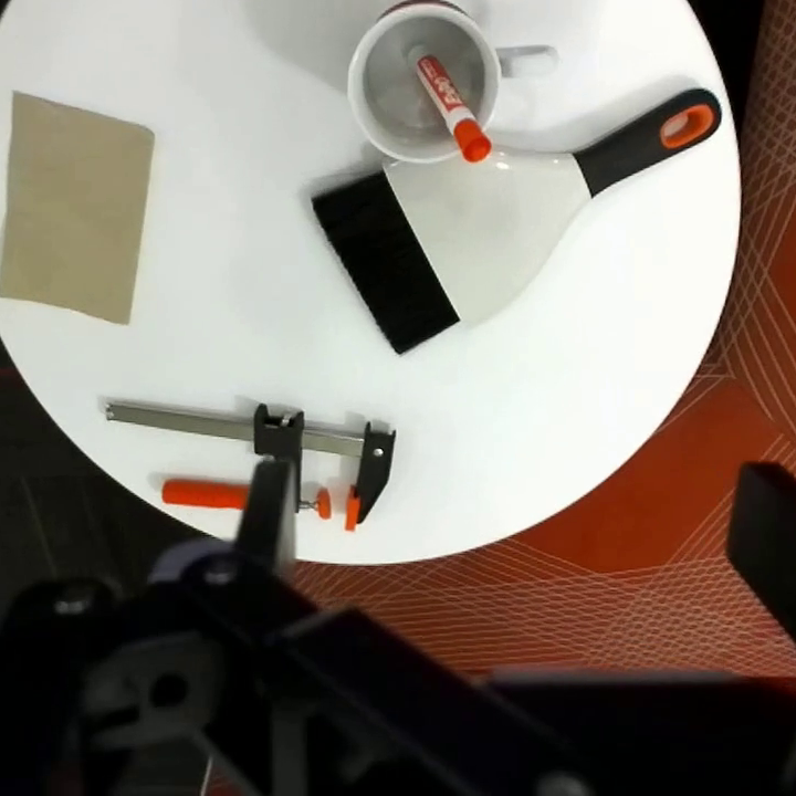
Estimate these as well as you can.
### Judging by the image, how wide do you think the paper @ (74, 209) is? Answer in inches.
roughly 4.1 inches

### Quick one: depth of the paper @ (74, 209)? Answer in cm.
roughly 62.3 centimeters

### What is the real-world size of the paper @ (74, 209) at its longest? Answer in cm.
roughly 15.6 centimeters

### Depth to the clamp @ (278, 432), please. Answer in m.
roughly 0.696 meters

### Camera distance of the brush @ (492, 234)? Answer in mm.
roughly 605 millimeters

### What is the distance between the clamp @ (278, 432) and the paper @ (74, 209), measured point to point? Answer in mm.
roughly 241 millimeters

